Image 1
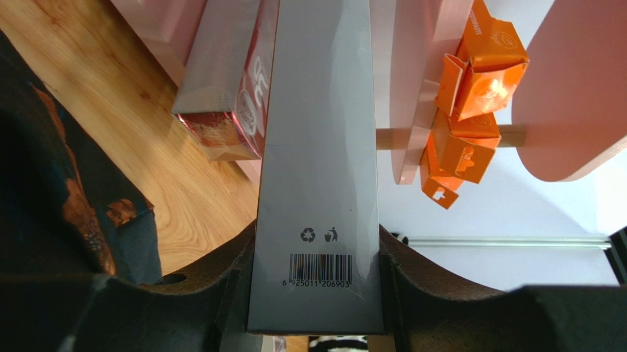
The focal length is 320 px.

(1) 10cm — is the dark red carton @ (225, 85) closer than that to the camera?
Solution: no
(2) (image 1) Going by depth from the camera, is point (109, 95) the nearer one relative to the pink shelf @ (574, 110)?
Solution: yes
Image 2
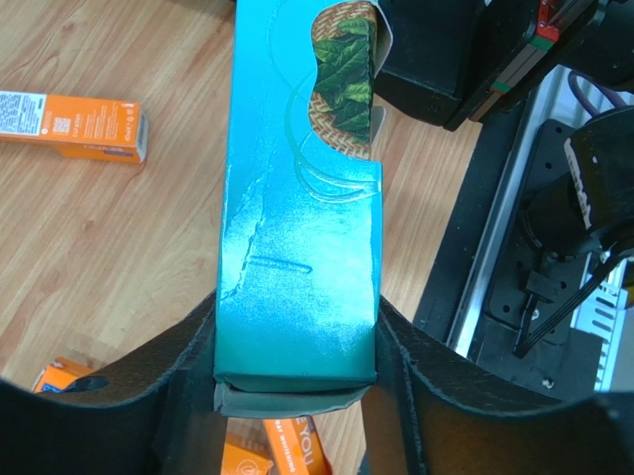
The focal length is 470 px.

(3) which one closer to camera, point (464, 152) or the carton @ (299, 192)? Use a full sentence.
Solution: Depth-wise, of point (464, 152) and the carton @ (299, 192), the nearer is the carton @ (299, 192).
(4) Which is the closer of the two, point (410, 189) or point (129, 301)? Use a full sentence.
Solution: The nearer to the camera, of point (410, 189) and point (129, 301), is point (129, 301).
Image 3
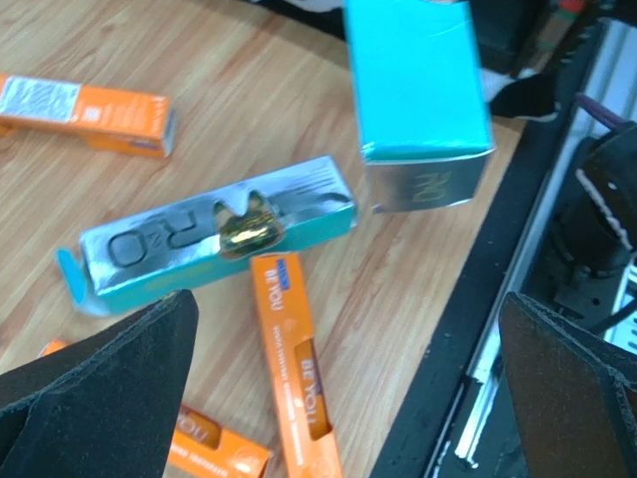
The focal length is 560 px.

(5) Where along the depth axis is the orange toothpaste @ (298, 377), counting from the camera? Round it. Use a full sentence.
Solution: The depth at the orange toothpaste @ (298, 377) is 37cm.
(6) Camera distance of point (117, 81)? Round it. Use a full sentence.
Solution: The camera sees point (117, 81) at a depth of 49cm.
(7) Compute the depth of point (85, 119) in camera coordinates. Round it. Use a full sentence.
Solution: From the lens, point (85, 119) is about 43cm away.
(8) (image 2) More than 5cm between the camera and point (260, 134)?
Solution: yes
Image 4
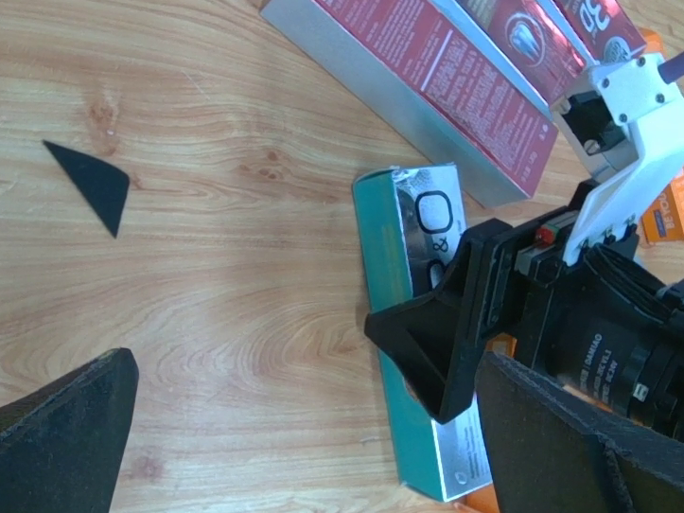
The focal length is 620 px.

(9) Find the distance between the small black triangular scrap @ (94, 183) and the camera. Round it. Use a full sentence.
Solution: Looking through the camera, the small black triangular scrap @ (94, 183) is about 29cm away.
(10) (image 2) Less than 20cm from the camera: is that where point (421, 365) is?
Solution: yes
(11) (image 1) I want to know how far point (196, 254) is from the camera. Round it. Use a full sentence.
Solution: Along the camera's viewing axis, point (196, 254) is 27cm out.
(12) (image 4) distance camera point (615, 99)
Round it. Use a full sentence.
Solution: Point (615, 99) is at a depth of 23cm.
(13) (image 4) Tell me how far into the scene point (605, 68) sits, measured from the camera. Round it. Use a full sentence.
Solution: The depth at point (605, 68) is 24cm.
